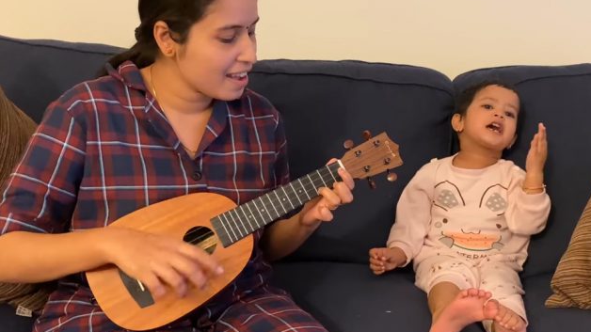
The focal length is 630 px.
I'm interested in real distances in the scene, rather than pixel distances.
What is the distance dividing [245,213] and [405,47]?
1.05 metres

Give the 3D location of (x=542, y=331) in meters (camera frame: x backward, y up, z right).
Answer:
(-1.40, -0.37, 0.55)

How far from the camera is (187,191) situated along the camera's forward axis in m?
1.30

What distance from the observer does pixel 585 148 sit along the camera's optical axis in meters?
1.65

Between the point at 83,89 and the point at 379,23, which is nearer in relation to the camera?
the point at 83,89

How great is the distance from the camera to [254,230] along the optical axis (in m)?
1.28

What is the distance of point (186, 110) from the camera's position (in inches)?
53.2

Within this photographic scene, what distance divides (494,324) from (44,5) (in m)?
1.67

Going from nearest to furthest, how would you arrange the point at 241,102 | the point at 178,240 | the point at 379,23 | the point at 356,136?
the point at 178,240, the point at 241,102, the point at 356,136, the point at 379,23

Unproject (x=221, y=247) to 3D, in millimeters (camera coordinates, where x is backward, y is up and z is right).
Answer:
(-1255, -161, -145)

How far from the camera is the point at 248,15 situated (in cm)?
125

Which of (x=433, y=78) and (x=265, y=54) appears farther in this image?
(x=265, y=54)

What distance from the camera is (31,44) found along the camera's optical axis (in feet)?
5.55

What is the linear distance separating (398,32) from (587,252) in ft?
3.11

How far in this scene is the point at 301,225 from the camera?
1401 mm

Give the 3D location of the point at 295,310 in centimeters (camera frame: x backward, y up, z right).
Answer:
(-134, -31, 0)

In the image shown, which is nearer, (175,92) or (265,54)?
(175,92)

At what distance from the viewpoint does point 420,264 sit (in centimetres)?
165

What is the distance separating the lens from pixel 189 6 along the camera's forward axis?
47.8 inches

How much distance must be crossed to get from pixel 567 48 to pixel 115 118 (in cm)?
150

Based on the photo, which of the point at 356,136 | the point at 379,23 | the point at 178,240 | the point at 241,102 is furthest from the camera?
the point at 379,23

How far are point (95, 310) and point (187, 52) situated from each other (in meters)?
0.53

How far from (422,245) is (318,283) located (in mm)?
297
